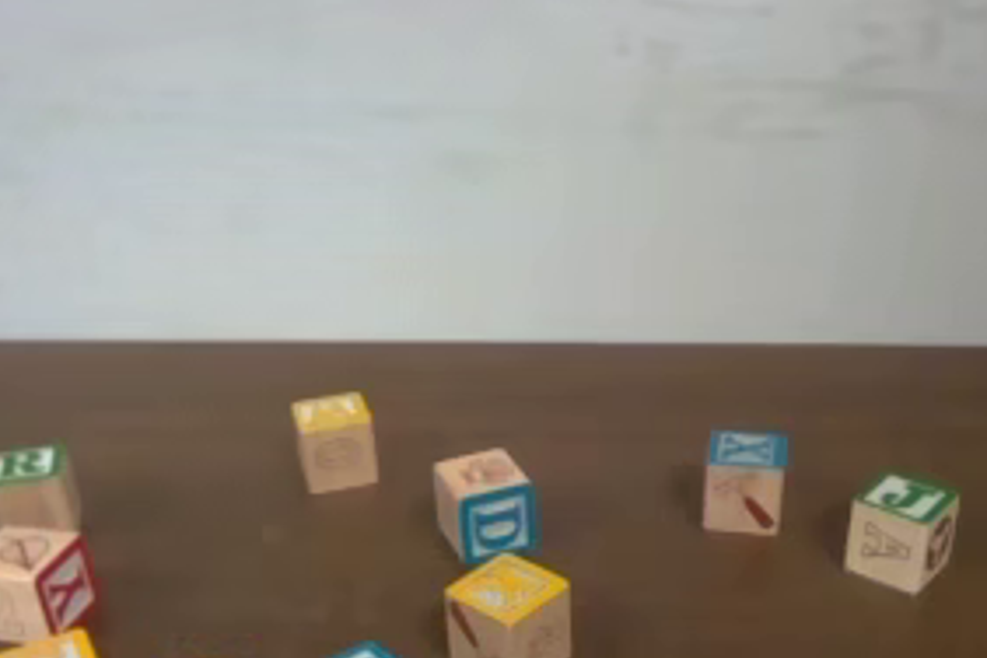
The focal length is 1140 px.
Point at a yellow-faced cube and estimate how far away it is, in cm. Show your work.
Location: (509, 635)
Edges: (446, 624), (568, 624)
Size in pixels = 568 - 446 = 122 px
Physical size ≈ 4.1 cm
Distance = focal length × physical size / size in pixels = 1140 × 4.1 / 122 = 38.3 cm
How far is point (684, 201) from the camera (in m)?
0.601
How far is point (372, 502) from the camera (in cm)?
49.1
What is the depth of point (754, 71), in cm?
56.7
